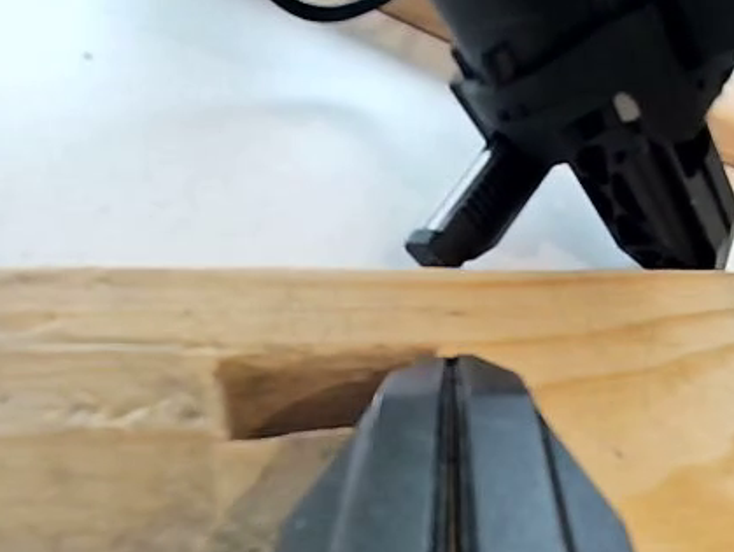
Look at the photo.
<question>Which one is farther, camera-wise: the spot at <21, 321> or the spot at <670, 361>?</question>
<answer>The spot at <670, 361></answer>
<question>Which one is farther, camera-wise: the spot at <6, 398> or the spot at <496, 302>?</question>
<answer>The spot at <496, 302></answer>
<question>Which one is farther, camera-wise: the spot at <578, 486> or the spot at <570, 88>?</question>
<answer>The spot at <570, 88></answer>
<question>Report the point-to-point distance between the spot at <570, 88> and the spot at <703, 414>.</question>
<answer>Roughly 3.3 in</answer>
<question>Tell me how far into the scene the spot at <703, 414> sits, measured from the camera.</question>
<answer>Roughly 4.3 in</answer>
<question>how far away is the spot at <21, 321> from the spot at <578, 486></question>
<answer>Roughly 3.4 in</answer>
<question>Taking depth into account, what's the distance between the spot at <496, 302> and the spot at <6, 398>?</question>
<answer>Roughly 3.5 in</answer>
